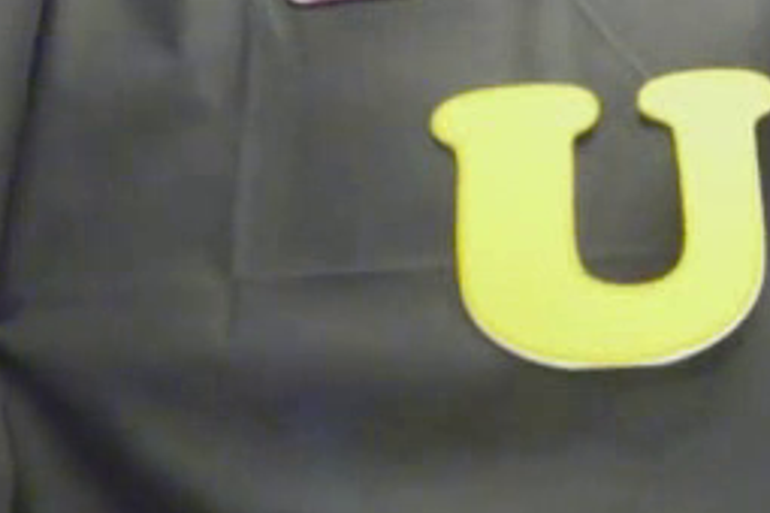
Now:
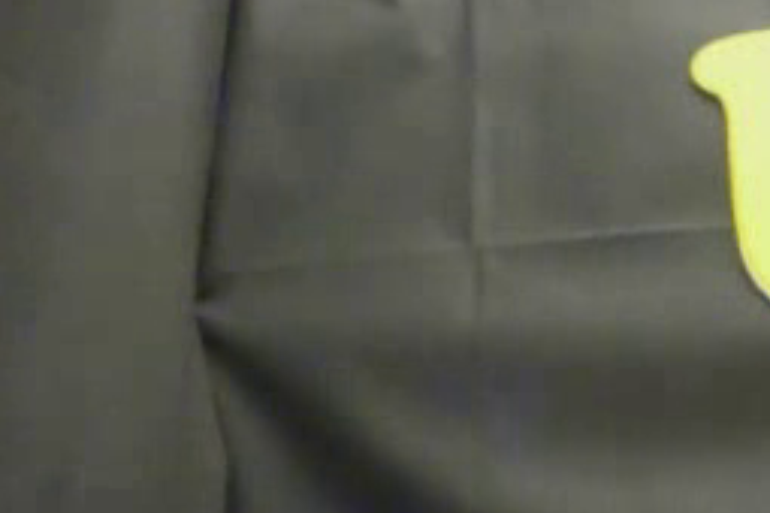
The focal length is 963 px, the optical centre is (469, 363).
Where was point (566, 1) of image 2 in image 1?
[331, 54]
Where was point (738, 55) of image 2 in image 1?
[474, 110]
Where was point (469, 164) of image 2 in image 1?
[230, 204]
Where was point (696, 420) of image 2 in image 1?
[415, 438]
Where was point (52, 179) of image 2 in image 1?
out of view
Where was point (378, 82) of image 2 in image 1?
[160, 126]
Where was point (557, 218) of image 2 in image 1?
[302, 256]
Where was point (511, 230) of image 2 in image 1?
[262, 266]
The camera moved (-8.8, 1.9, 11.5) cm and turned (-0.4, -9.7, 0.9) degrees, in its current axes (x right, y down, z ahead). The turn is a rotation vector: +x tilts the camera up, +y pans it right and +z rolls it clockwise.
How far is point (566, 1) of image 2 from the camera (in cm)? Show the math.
In image 1: (331, 54)
Lens distortion: too large to triangulate
Estimated depth ≈ 92.2 cm
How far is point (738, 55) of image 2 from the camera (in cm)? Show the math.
In image 1: (474, 110)
Lens distortion: too large to triangulate
Estimated depth ≈ 84.2 cm
